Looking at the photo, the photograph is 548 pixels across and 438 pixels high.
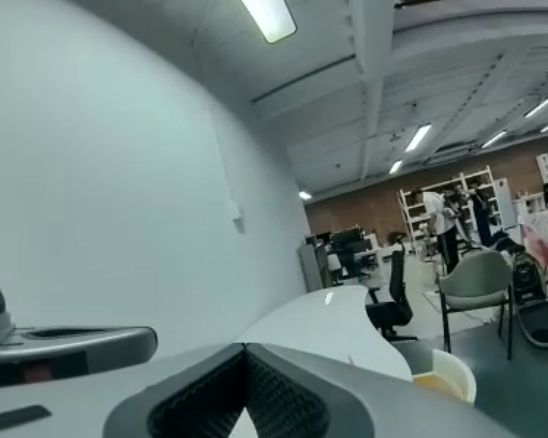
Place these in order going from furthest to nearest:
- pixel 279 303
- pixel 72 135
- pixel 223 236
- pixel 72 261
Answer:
1. pixel 279 303
2. pixel 223 236
3. pixel 72 135
4. pixel 72 261

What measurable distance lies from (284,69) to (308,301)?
6.309ft

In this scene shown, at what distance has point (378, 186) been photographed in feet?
16.973

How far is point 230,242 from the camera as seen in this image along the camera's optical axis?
1052 mm

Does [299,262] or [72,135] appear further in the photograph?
[299,262]

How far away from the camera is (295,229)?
2.242m

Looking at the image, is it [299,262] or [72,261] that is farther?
[299,262]

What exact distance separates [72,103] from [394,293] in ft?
8.627

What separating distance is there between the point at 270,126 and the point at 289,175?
24.55 inches

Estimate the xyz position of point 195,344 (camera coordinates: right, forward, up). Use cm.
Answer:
(-25.7, 64.8, -42.4)

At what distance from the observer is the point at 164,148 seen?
79.1 centimetres

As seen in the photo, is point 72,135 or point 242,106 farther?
point 242,106

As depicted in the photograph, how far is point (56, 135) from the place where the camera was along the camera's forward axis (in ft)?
1.302

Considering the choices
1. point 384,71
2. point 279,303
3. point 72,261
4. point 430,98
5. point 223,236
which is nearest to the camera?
point 72,261

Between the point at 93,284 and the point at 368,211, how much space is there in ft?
18.004

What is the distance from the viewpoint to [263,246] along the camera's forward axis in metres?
1.386

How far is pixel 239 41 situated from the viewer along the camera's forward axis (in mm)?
1393

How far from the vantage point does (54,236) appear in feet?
1.160

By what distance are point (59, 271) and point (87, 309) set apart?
0.108 metres

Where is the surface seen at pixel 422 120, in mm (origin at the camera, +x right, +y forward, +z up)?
(2748, 3621, 1814)

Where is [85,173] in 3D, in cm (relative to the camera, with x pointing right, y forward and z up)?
(-49.2, 46.4, 13.1)

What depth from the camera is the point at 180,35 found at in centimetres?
115.6

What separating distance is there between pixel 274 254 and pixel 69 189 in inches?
50.39
